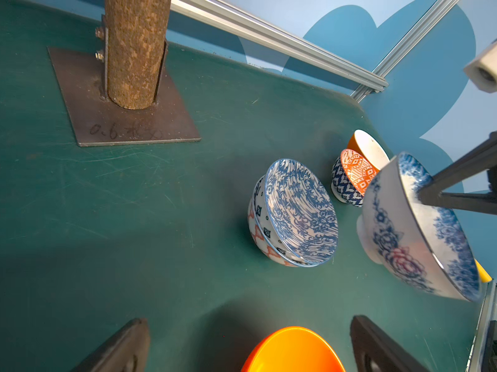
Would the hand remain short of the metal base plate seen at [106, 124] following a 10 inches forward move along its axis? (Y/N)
N
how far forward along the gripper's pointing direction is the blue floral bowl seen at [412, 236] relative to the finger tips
Something like 5.7 centimeters.
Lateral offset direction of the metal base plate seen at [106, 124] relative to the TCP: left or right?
The metal base plate seen at [106, 124]? left.
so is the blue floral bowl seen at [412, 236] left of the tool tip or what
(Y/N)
N
